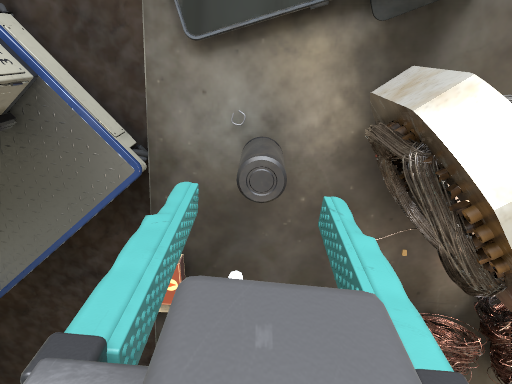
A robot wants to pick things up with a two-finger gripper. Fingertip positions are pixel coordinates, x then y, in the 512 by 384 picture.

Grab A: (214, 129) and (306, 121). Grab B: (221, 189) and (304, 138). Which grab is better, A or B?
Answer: B

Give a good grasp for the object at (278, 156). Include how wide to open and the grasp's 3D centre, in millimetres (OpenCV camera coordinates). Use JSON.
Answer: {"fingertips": [[224, 165], [299, 166]], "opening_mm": 58, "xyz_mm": [4, -20, 253]}

